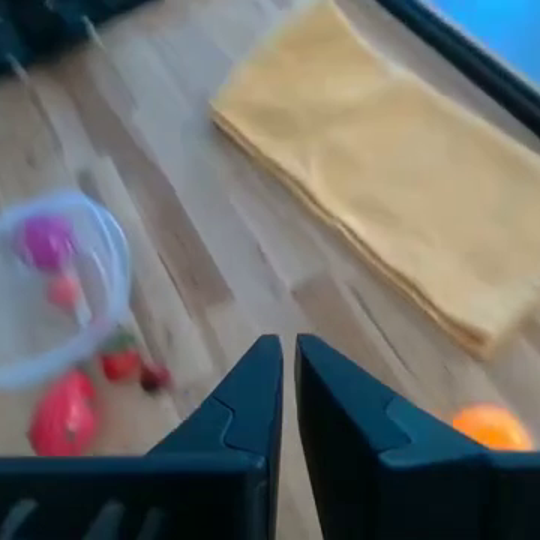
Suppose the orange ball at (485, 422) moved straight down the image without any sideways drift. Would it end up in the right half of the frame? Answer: yes
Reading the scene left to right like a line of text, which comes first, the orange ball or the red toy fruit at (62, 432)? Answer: the red toy fruit
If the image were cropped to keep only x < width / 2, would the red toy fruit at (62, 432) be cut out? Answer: no
